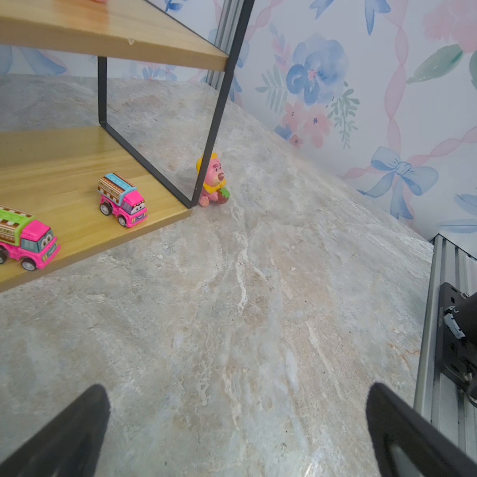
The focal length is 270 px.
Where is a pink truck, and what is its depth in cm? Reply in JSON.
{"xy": [123, 202], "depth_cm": 27.4}
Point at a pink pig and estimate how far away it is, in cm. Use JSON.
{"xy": [213, 187], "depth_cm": 36.8}
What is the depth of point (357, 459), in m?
0.23
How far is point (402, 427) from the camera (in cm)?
7.4
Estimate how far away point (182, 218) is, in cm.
34.3
